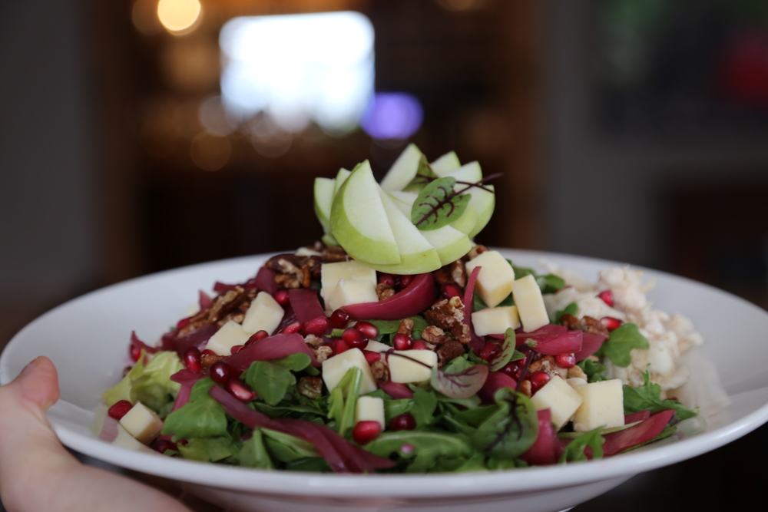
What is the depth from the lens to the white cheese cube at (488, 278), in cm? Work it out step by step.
Edge pixels: (477, 255), (505, 298)
Real size parallel to the image plane ≈ 2.0 cm
Apparent size = √((505 - 477)² + (298 - 255)²) = 51 px
Focal length ≈ 1030 px
Distance = focal length × real size / apparent size = 1030 × 2.0 / 51 = 40.4 cm
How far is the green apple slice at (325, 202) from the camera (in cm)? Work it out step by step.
Edge pixels: (331, 178), (325, 233)
Real size parallel to the image plane ≈ 2.4 cm
Apparent size = √((331 - 325)² + (233 - 178)²) = 55 px
Distance = focal length × real size / apparent size = 1030 × 2.4 / 55 = 44.9 cm
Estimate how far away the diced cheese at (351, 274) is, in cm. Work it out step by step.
Edge pixels: (321, 282), (376, 282)
Real size parallel to the image plane ≈ 2.1 cm
Apparent size = 376 - 321 = 55 px
Distance = focal length × real size / apparent size = 1030 × 2.1 / 55 = 39.3 cm
